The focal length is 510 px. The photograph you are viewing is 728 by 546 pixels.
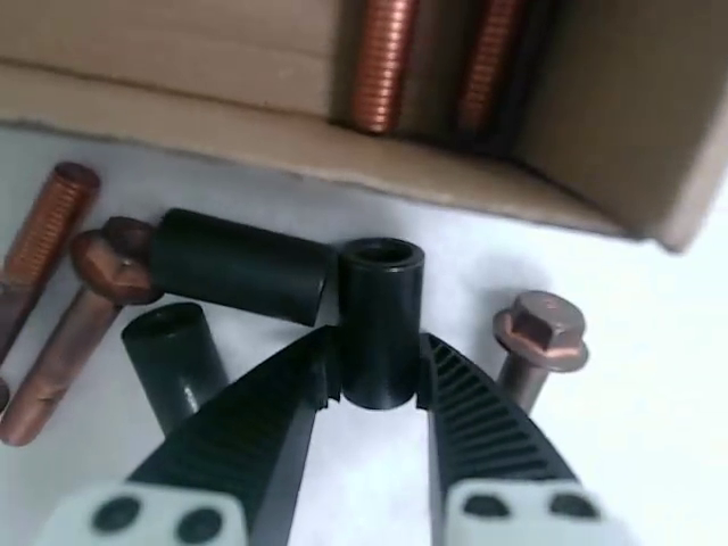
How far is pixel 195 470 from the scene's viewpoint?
84 millimetres

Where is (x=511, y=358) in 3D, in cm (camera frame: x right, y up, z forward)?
(3.1, -1.9, 11.4)

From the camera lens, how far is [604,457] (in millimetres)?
132

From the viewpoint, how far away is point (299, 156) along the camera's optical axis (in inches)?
2.58

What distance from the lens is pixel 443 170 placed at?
0.076m

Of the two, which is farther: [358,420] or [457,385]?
[358,420]

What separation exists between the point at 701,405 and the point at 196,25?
0.140 meters

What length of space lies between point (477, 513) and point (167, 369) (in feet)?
0.232

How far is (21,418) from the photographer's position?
12.6 centimetres

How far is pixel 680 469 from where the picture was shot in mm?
133

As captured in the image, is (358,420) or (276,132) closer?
(276,132)

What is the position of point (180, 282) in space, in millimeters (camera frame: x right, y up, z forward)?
(-38, -2, 101)

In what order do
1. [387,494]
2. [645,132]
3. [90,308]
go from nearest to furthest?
[645,132], [90,308], [387,494]

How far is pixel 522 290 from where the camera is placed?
114 mm

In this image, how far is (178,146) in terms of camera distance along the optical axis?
6.0cm

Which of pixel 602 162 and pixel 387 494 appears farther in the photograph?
pixel 387 494

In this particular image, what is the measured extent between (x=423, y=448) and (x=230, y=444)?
0.197 feet

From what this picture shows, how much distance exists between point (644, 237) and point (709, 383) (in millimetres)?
87

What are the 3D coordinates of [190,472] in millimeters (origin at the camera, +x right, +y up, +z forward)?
(-30, -32, 84)

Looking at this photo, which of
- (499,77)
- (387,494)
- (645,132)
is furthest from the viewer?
(387,494)

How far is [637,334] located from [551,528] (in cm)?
6.2

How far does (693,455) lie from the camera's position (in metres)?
0.131

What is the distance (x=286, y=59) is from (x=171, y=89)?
0.94 inches
